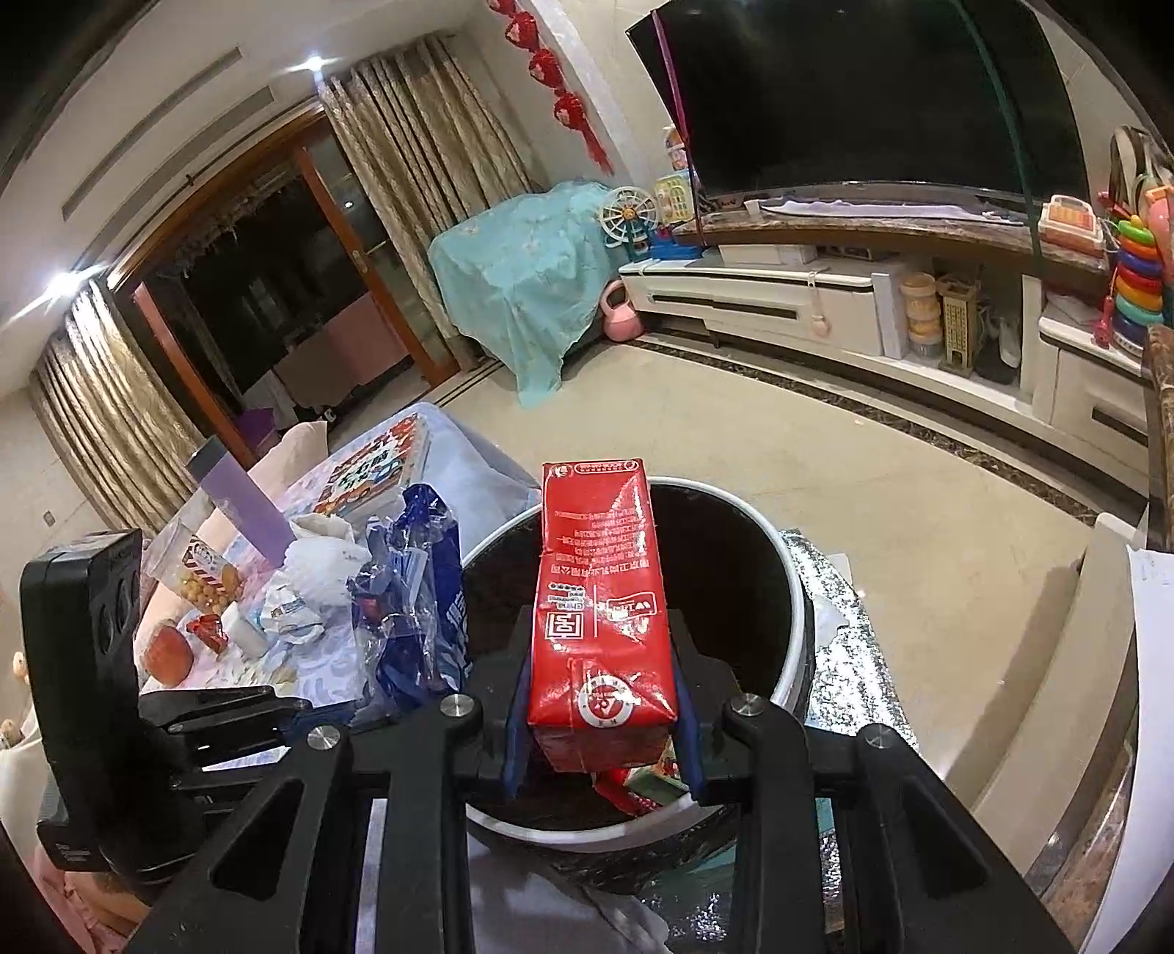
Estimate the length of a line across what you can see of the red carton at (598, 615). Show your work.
Actual span ≈ 3.1 cm
Opposite edges: (534, 615), (666, 615)
Span in the image = 666 − 534 = 132 px
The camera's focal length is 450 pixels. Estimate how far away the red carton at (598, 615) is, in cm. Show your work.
Distance from the camera = focal length × actual span / span in the image = 450 × 3.1 / 132 = 10.6 cm
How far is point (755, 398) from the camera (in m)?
1.185
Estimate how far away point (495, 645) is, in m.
0.263
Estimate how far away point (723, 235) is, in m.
1.099
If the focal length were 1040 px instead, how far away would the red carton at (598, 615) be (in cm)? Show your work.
Distance from the camera = focal length × actual span / span in the image = 1040 × 3.1 / 132 = 24.4 cm
